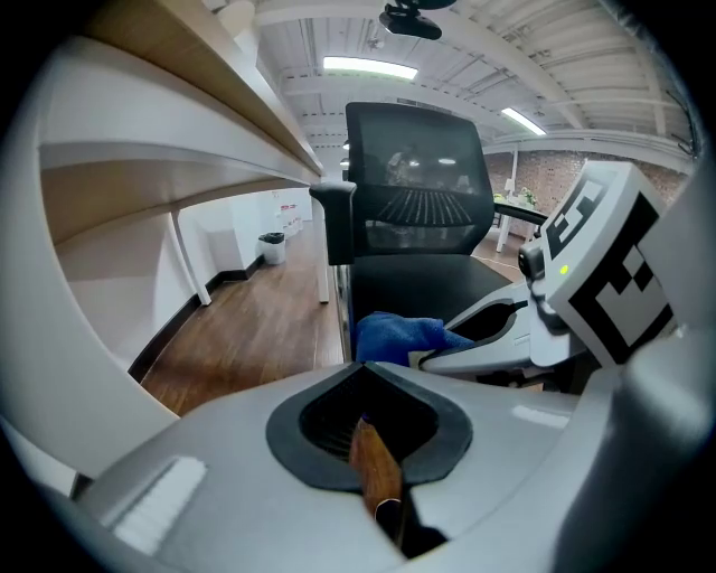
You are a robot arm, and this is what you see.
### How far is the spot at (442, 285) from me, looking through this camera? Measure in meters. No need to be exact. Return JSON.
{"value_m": 0.40}

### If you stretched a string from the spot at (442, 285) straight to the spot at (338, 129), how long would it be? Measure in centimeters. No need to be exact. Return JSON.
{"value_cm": 565}

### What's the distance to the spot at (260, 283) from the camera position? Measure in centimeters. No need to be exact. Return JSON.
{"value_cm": 129}

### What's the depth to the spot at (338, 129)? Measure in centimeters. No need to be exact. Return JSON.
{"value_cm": 384}

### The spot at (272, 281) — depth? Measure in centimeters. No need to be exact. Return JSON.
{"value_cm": 132}

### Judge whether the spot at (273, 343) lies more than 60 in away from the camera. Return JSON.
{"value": false}

